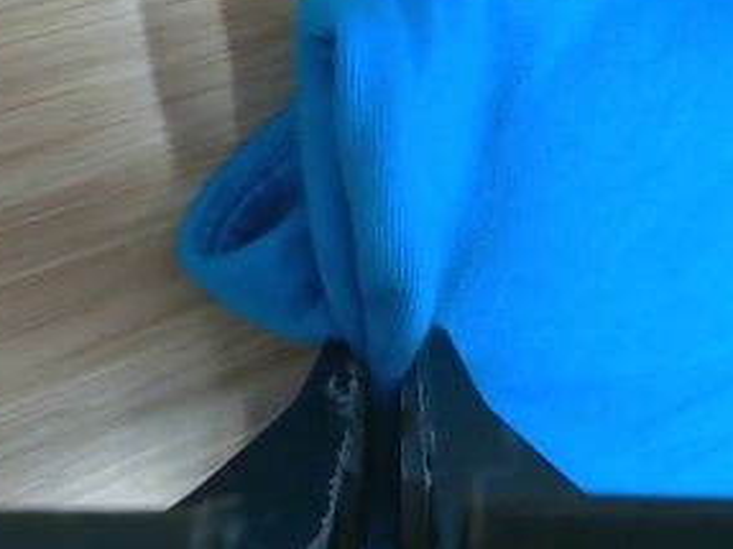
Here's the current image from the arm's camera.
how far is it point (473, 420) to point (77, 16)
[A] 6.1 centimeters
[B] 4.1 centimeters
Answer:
[A] 6.1 centimeters
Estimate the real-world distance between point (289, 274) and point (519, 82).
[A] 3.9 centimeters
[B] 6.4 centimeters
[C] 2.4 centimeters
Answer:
[A] 3.9 centimeters
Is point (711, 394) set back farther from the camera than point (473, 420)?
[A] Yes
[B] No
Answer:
[A] Yes
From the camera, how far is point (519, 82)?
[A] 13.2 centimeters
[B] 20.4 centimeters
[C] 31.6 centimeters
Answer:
[A] 13.2 centimeters
